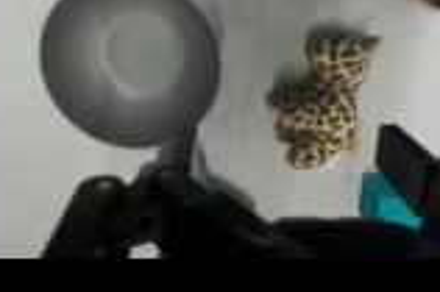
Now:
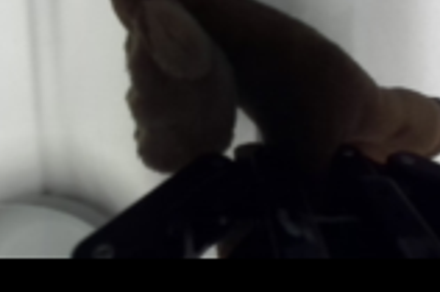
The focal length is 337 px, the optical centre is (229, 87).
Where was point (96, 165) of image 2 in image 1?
out of view
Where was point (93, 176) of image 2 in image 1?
out of view
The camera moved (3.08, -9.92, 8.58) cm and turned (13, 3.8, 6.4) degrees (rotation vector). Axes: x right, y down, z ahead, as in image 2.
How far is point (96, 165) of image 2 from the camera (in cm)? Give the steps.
In image 1: out of view, so can't triangulate
Estimated depth ~ 28.2 cm
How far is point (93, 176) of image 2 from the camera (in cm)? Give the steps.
In image 1: out of view, so can't triangulate
Estimated depth ~ 28.3 cm
